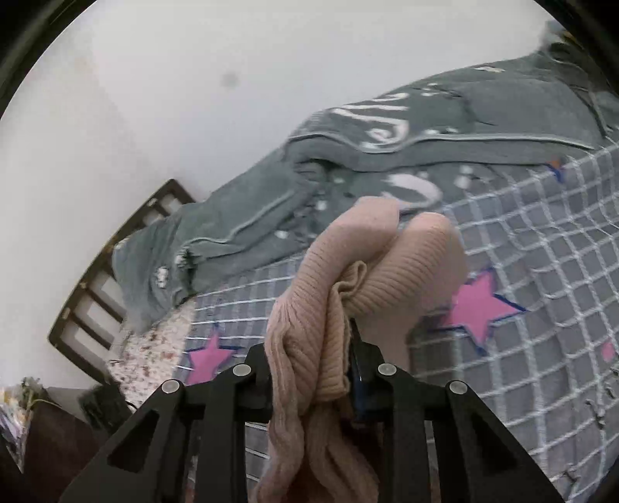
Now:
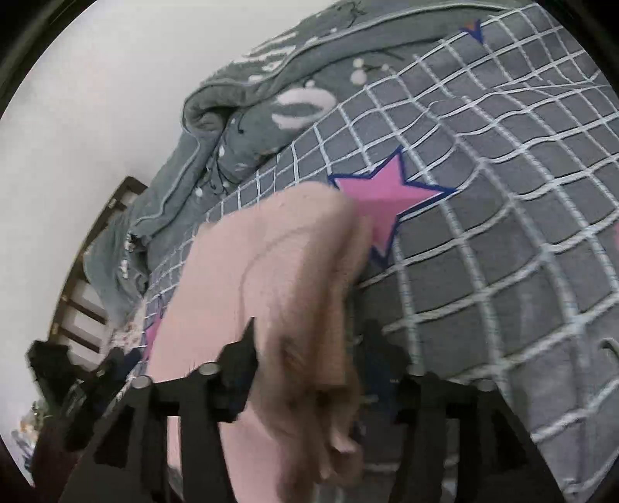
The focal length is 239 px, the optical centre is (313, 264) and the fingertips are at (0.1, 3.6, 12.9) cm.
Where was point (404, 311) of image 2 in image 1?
[493, 385]
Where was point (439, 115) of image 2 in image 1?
[521, 246]
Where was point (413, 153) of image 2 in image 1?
[500, 272]
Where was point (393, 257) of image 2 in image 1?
[485, 349]
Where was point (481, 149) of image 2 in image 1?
[545, 285]
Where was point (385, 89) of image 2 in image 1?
[486, 204]
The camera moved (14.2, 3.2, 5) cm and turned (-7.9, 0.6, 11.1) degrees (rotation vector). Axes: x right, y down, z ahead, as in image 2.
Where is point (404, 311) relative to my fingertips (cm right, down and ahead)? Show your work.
In image 1: (493, 385)
Lens distortion: too large to triangulate
Estimated depth ≈ 12.6 cm
Right of the camera ≈ 5.1 cm
Down from the camera ≈ 2.7 cm
Offset = (right, down, depth) - fingertips = (5.1, 2.7, 12.6) - (0.1, 3.6, 12.9) = (5.0, -0.9, -0.3) cm
Between the fingers? maybe
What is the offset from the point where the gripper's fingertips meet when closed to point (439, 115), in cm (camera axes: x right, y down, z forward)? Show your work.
In image 1: (521, 246)
Lens distortion: too large to triangulate
Estimated depth ≈ 17.1 cm
Right of the camera ≈ 11.9 cm
Down from the camera ≈ -14.1 cm
Offset = (right, down, depth) - fingertips = (11.9, -14.1, 17.1) - (0.1, 3.6, 12.9) = (11.8, -17.7, 4.2) cm
Between the fingers? no
